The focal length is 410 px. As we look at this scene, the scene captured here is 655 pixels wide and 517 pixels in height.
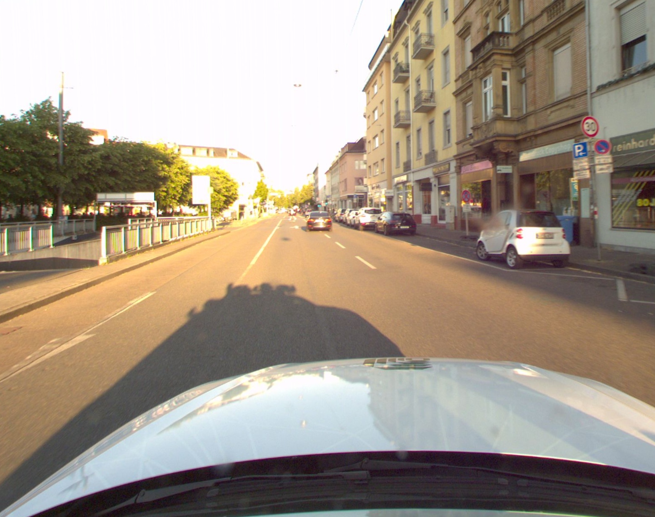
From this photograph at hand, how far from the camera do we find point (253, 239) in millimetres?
22838

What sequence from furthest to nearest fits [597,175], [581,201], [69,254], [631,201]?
[69,254], [581,201], [597,175], [631,201]

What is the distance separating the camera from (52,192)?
29686 mm

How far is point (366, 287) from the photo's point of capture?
810cm

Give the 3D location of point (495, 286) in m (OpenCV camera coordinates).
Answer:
(3.34, 0.55, 7.80)

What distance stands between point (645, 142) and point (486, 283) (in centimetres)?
714

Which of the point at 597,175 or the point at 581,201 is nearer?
the point at 597,175

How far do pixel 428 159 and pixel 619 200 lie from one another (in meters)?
17.8

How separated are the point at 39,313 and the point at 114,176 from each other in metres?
30.0

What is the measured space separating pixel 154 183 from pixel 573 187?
113 feet

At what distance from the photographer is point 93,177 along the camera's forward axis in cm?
3218

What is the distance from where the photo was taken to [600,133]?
11727 millimetres

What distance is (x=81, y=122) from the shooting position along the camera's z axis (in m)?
31.1

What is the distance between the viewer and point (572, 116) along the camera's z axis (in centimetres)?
1258

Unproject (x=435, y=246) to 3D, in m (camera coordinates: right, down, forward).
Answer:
(4.66, -0.50, 16.93)

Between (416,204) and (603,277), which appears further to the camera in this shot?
(416,204)

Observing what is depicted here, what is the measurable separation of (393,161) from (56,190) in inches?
1028

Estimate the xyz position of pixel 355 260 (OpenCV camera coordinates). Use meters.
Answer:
(0.92, 0.05, 12.39)

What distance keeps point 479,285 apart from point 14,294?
9.05 metres

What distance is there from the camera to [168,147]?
41.7m

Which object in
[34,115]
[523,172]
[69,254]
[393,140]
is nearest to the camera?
[523,172]

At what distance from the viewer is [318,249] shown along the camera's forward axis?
16.3m

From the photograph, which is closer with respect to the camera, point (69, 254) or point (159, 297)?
point (159, 297)
